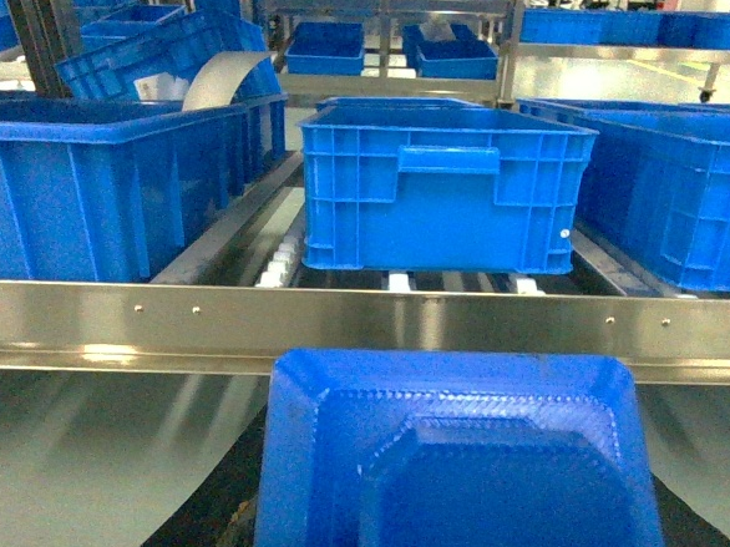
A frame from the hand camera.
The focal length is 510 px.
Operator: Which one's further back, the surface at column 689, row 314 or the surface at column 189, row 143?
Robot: surface at column 189, row 143
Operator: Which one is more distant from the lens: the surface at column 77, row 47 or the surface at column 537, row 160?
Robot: surface at column 77, row 47
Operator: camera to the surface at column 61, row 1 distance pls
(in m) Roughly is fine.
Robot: 1.09
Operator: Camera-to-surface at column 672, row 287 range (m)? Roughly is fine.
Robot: 0.57
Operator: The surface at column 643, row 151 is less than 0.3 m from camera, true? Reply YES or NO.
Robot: NO
